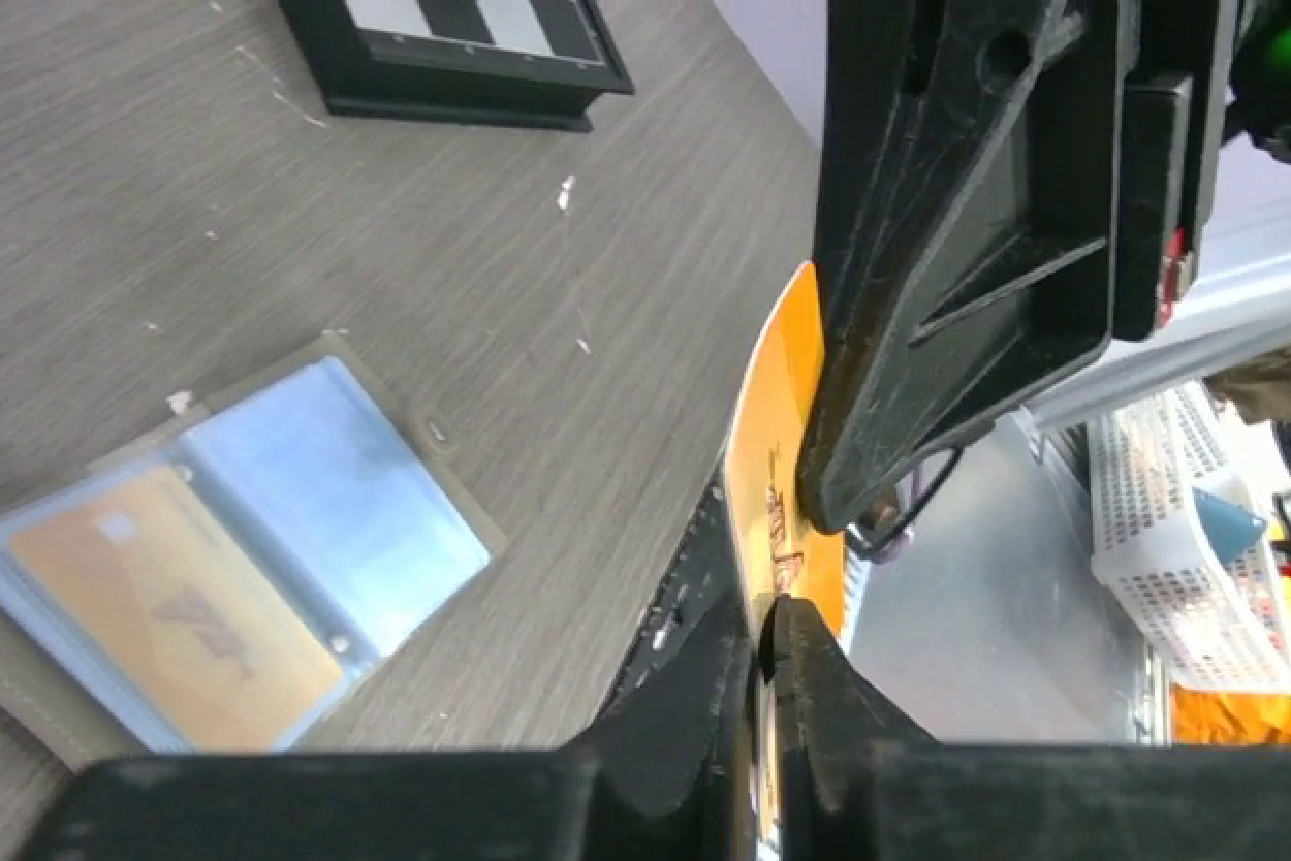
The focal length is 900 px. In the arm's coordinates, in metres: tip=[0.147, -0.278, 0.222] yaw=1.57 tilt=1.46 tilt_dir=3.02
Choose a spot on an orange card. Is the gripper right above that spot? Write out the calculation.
Orange card: at (790, 556)
Where the gripper would land: (273, 798)
Gap right in the image ≈ -0.001 m
Gap up in the image ≈ 0.006 m
Image right, in the arm's axes = (cos(yaw), sin(yaw)) = (cos(1.57), sin(1.57)) = (0.001, 1.000)
Image up, in the arm's axes = (-sin(yaw), cos(yaw)) = (-1.000, 0.001)
Move = gap right × image right + gap up × image up = -0.001 × (0.001, 1.000) + 0.006 × (-1.000, 0.001) = (-0.006, -0.001) m
New position = tip + move = (0.147, -0.278) + (-0.006, -0.001) = (0.141, -0.279) m
Distance to move = √((-0.006)² + (-0.001)²) = 0.006 m
Lined up (within 0.02 m)? 0.006 < 0.02, so yes
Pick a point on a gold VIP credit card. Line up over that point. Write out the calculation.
Gold VIP credit card: at (139, 562)
Where the gripper would land: (273, 798)
Gap right in the image ≈ -0.059 m
Gap up in the image ≈ 0.053 m
Image right, in the arm's axes = (cos(yaw), sin(yaw)) = (cos(1.57), sin(1.57)) = (0.001, 1.000)
Image up, in the arm's axes = (-sin(yaw), cos(yaw)) = (-1.000, 0.001)
Move = gap right × image right + gap up × image up = -0.059 × (0.001, 1.000) + 0.053 × (-1.000, 0.001) = (-0.053, -0.059) m
New position = tip + move = (0.147, -0.278) + (-0.053, -0.059) = (0.094, -0.337) m
Distance to move = √((-0.053)² + (-0.059)²) = 0.079 m
Already lined up (within 0.02 m)? 0.079 ≥ 0.02, so no
